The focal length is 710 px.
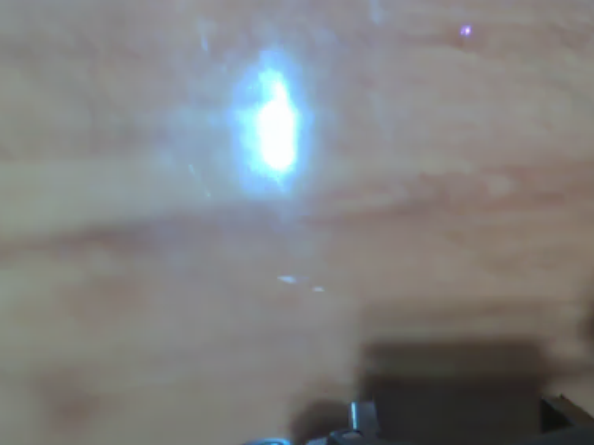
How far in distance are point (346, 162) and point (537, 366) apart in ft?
0.495

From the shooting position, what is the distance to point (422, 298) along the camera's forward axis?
379 millimetres

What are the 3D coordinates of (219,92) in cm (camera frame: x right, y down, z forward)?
(-4.0, -6.8, 38.1)

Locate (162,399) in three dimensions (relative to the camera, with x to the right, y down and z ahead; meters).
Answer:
(-0.071, 0.094, 0.381)

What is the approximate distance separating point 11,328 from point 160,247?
0.088 m

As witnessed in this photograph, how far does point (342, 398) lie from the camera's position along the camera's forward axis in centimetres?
37.9

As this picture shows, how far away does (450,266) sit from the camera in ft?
1.242

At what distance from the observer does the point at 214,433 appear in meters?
0.380

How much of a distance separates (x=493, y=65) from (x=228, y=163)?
14.9cm

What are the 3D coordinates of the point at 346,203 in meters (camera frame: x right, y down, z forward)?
(0.026, -0.010, 0.380)

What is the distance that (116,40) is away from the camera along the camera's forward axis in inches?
15.05

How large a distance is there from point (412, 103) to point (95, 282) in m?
0.191

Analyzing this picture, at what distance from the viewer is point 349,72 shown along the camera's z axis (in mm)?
380

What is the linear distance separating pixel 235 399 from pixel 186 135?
14.2 centimetres

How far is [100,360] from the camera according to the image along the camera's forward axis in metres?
0.381

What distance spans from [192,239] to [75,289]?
66 mm

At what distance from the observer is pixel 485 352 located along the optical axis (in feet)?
1.242

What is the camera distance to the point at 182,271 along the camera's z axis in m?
0.381
